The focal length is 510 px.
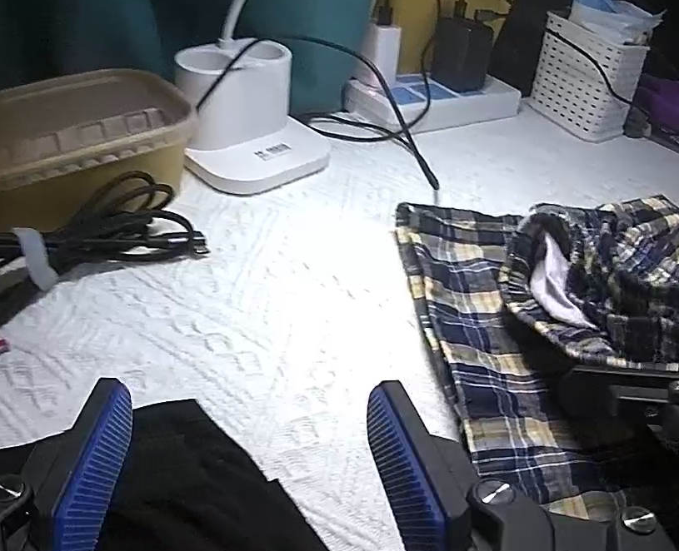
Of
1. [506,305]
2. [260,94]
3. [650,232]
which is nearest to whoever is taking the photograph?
[506,305]

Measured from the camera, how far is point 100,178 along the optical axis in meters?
0.252

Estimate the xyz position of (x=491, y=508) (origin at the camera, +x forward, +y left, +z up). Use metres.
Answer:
(0.076, -0.026, -0.038)

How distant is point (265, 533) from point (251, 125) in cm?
27.7

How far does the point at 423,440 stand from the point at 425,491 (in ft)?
0.049

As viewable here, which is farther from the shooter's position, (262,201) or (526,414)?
(262,201)

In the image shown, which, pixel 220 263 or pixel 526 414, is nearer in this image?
pixel 526 414

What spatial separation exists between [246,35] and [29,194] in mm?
208

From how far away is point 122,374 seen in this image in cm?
21.2

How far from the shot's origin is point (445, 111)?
44.9 cm

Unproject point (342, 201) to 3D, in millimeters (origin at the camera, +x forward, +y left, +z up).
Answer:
(345, -3, 50)

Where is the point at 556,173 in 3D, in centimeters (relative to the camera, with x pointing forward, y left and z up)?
(43.5, -20.2, 9.0)

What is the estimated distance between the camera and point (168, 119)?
11.19 inches

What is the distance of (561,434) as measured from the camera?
8.79 inches

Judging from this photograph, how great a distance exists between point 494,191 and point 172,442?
0.309 metres

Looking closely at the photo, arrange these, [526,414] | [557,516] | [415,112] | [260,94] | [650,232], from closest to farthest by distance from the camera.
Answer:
[557,516] → [526,414] → [650,232] → [260,94] → [415,112]

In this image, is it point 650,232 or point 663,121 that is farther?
point 663,121

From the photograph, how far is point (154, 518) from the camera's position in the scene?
15.1 centimetres

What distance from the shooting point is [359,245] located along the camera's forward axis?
311 millimetres

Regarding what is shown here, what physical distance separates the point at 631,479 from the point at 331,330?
172mm

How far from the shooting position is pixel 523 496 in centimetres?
7.9

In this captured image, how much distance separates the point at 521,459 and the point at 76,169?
259 mm

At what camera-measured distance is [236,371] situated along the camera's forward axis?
22.8 centimetres
